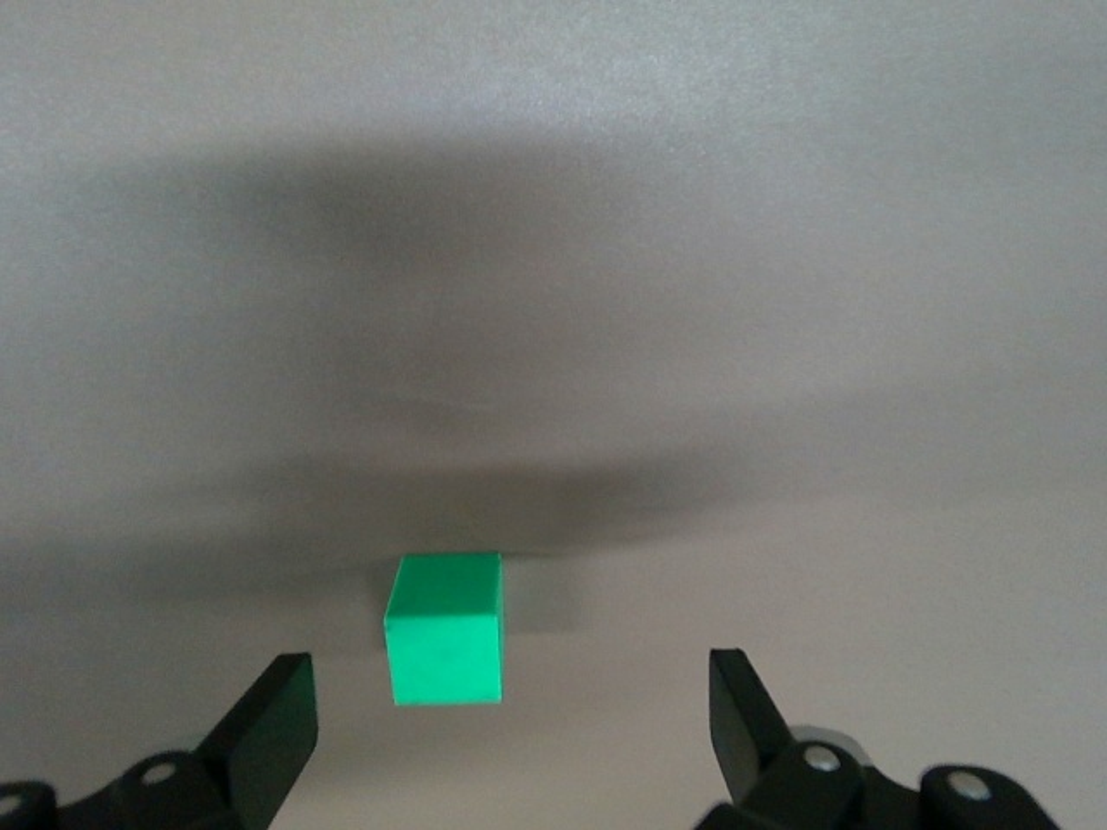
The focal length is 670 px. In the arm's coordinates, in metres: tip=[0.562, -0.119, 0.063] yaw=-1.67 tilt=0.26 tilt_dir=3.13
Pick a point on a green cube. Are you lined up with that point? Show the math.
Green cube: pixel (443, 618)
Going straight down, the gripper lands at: (519, 516)
Offset right in the image: about -0.022 m
Offset up in the image: about -0.016 m
Image right, in the arm's axes = (cos(yaw), sin(yaw)) = (cos(-1.67), sin(-1.67)) = (-0.099, -0.995)
Image up, in the arm's axes = (-sin(yaw), cos(yaw)) = (0.995, -0.099)
Move = offset right * image right + offset up * image up = -0.022 * (-0.099, -0.995) + (-0.016) * (0.995, -0.099) = (-0.014, 0.023) m
New position = tip + move = (0.562, -0.119) + (-0.014, 0.023) = (0.548, -0.096) m
Length of the move = sqrt((-0.014)^2 + 0.023^2) = 0.027 m
Lined up (within 0.02 m)? 0.027 >= 0.02, so no
